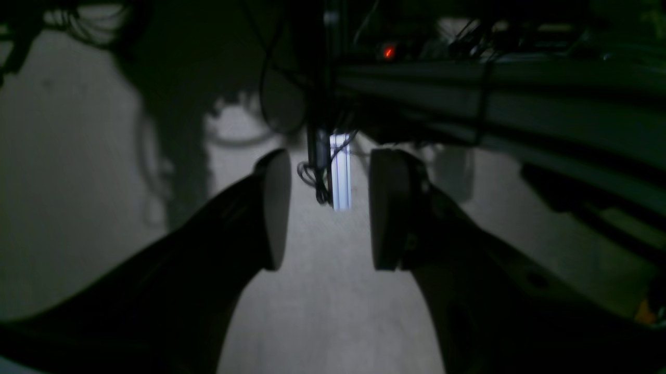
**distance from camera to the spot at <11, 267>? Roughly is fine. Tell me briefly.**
Around 12 inches.

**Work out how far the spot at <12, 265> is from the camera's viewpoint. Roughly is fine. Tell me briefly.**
Estimated at 12 inches.

